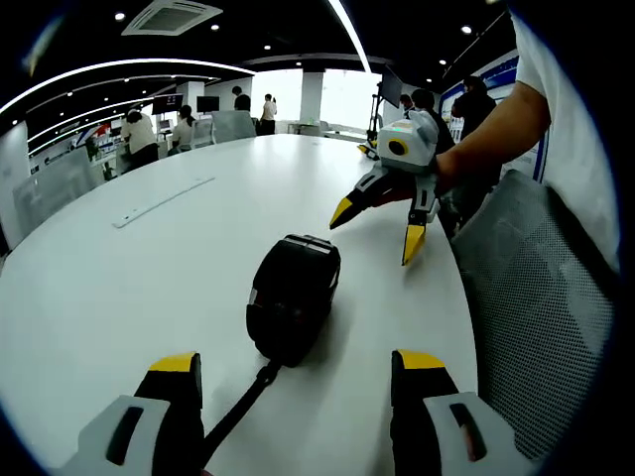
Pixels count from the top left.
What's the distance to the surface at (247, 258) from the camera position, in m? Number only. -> 0.254
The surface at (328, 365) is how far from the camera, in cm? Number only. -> 15.3
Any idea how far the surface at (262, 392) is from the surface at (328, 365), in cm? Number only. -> 5.7
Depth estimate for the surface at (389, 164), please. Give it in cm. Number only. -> 26.2
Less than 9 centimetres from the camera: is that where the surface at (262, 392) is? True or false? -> False.
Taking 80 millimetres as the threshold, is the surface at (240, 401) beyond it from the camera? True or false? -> True.
